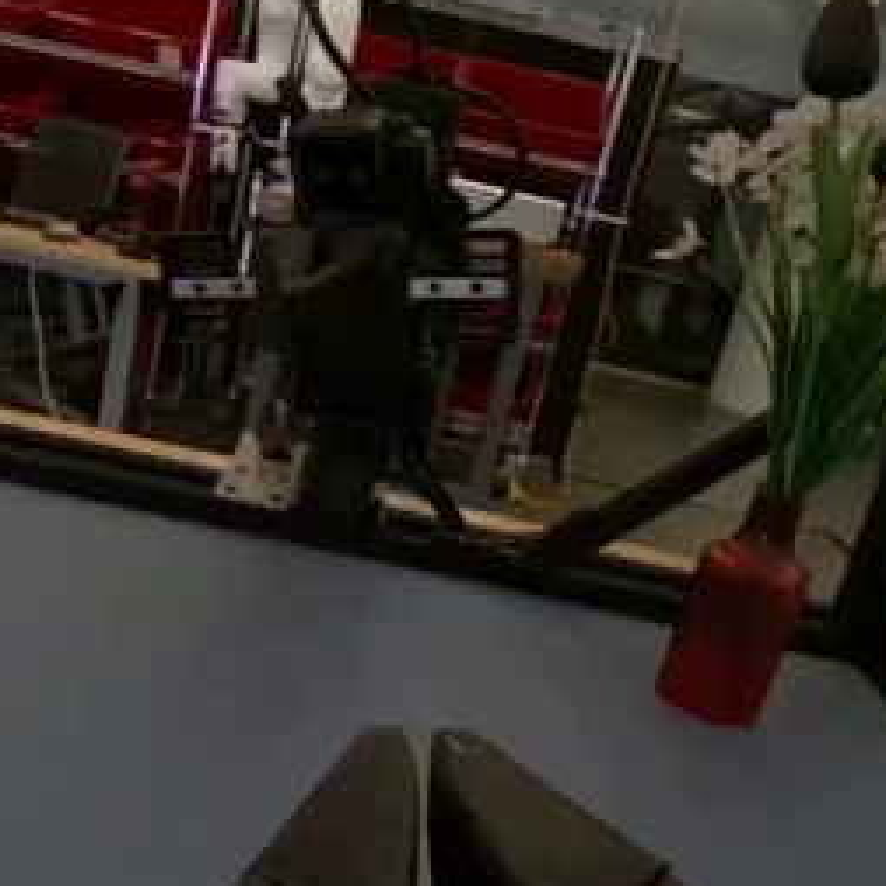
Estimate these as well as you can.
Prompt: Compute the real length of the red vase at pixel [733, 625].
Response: 12.6 cm

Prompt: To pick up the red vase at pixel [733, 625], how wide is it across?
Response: 5.6 cm

